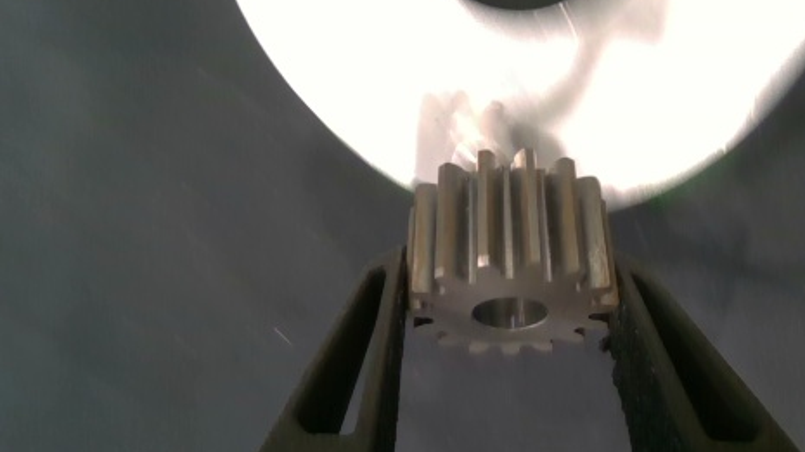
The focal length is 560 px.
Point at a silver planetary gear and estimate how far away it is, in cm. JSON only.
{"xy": [513, 288], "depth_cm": 10.5}
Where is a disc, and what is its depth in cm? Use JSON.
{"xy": [624, 78], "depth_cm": 13.5}
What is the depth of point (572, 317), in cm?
11.5
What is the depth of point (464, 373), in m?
0.183
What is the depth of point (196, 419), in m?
0.198
